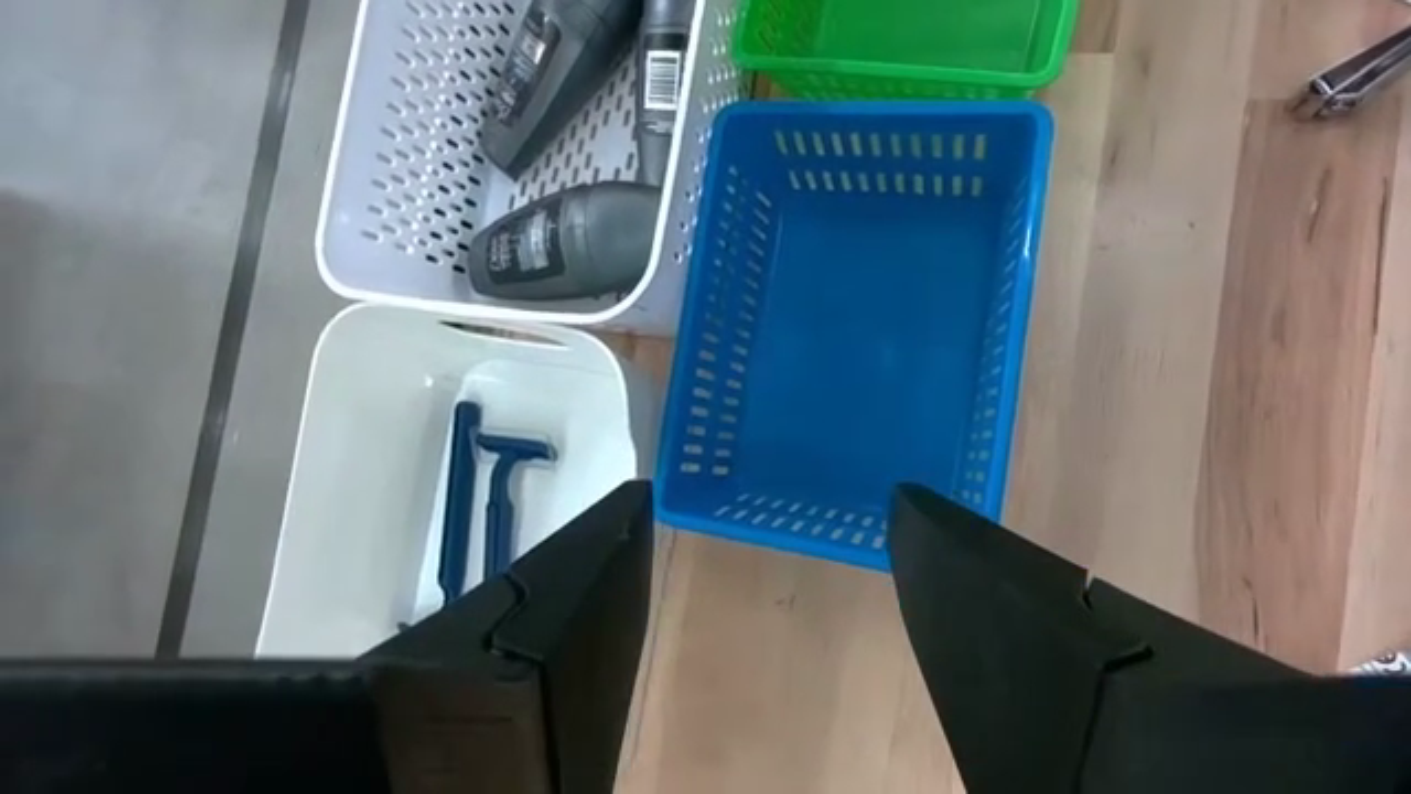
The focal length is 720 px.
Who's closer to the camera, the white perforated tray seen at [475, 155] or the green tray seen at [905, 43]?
green tray
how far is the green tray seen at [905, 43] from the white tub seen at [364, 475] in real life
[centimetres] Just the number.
29.0
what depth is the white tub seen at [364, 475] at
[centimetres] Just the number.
30.4
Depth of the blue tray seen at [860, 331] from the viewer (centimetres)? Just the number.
28.5
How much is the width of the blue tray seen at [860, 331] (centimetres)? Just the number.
11.1
